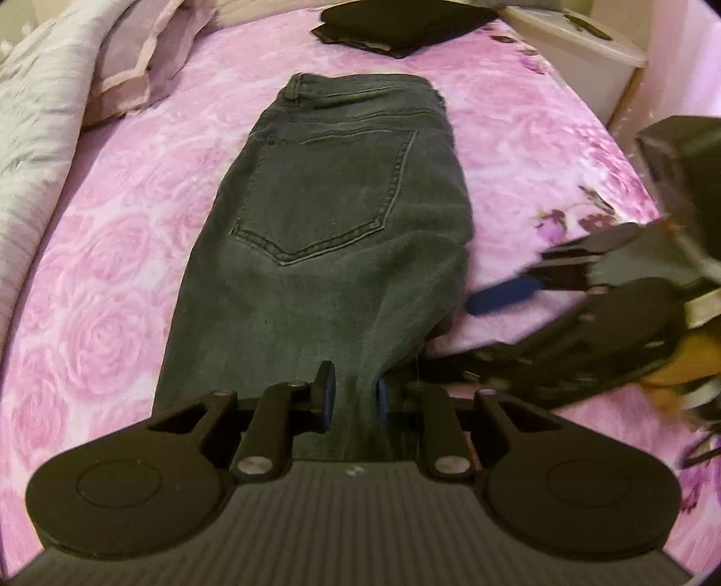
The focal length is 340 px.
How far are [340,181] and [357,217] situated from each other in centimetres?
4.1

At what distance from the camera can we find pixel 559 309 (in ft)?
0.699

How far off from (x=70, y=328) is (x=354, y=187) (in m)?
0.305

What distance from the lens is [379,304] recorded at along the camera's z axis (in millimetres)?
210

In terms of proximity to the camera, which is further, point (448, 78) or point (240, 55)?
point (240, 55)

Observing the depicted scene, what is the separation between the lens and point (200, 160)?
32.8 cm

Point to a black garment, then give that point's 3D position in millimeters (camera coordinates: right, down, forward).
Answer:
[400,25], at (74, -430, 404)

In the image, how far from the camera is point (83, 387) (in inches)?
8.31

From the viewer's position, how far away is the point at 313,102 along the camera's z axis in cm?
31.1

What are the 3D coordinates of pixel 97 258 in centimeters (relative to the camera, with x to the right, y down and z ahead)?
(-27.4, -3.8, 27.9)

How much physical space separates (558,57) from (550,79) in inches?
13.66

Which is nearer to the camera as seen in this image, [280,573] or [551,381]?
[280,573]

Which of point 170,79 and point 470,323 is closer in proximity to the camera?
point 470,323

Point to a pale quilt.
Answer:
[40,107]

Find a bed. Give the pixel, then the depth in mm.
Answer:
[112, 288], 257 mm

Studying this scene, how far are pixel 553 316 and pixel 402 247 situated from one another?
0.122 m

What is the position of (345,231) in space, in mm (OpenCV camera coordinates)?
(-7, -45, 239)

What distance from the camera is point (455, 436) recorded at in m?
0.068

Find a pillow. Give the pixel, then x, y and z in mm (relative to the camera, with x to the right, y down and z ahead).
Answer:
(145,57), at (-368, -417, 389)

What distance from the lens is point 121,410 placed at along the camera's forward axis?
0.661 feet

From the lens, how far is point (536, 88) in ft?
1.177
